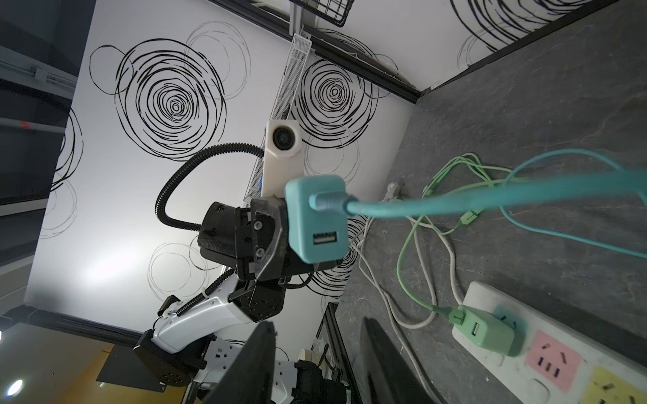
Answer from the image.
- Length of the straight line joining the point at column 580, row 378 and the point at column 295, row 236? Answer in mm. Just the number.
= 267
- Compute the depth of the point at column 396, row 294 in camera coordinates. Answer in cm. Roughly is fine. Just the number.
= 49
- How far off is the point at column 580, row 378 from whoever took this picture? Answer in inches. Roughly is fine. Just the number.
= 7
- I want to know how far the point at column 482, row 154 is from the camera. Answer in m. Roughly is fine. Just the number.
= 0.39
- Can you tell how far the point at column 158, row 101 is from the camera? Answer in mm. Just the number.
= 672
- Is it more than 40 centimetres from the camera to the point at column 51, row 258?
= yes
